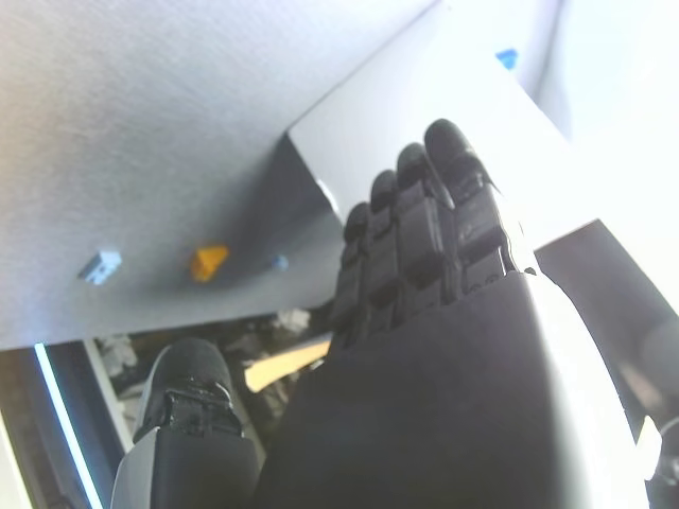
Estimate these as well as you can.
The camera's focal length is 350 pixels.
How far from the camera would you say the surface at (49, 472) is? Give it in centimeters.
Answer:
about 47.1 centimeters
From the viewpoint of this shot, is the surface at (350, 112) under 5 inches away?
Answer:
nope
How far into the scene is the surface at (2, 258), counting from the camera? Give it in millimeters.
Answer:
about 233 millimeters
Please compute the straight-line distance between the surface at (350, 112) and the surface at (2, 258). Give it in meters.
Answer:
about 0.261 meters
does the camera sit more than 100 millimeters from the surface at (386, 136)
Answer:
yep
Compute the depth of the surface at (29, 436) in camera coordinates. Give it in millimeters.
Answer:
about 477 millimeters
